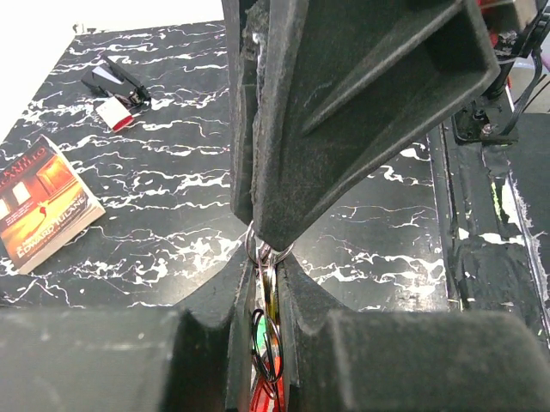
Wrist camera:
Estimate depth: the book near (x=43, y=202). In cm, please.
47.2 cm
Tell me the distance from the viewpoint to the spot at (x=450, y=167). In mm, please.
409 mm
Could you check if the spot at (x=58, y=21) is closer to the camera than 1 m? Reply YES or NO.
YES
